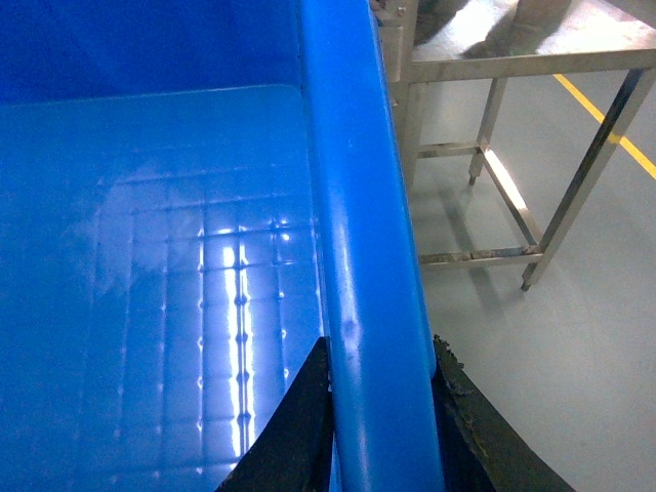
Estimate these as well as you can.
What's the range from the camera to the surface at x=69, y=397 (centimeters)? 21.4 centimeters
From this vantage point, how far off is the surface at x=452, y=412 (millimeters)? 71 millimeters
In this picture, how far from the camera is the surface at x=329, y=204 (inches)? 3.1 inches
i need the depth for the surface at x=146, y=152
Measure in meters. 0.258 meters
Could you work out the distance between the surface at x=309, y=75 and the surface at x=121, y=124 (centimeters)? 22.1 centimeters
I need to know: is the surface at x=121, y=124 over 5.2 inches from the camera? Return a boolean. True
